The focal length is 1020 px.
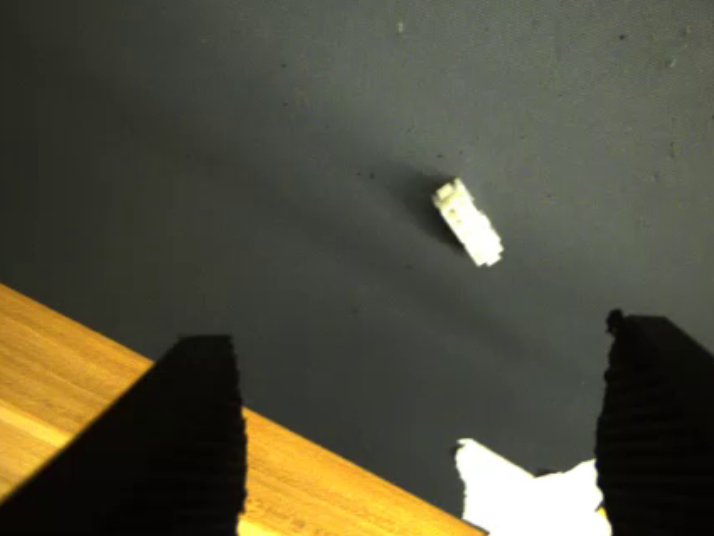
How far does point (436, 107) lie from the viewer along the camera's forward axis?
273 millimetres

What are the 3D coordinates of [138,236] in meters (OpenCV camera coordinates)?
(-0.060, -0.009, 0.285)

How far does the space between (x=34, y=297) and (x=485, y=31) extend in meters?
0.144

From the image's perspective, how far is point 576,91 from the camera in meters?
0.271

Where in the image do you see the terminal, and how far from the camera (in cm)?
[468,221], 26.9 cm

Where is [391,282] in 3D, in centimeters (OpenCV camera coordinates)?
(1.0, 0.4, 28.8)

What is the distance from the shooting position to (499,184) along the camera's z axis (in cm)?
27.9

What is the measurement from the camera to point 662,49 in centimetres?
26.8

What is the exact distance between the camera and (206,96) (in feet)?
0.897

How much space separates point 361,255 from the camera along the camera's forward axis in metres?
0.286

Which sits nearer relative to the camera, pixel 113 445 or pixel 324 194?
pixel 113 445

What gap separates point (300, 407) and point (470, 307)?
5.7 centimetres

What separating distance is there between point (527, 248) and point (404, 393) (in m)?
0.056

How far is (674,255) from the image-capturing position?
28.5 cm

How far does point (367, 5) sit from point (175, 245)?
0.084m

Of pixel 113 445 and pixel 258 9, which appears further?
pixel 258 9

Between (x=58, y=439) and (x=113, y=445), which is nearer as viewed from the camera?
(x=113, y=445)

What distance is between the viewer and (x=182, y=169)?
27.9cm
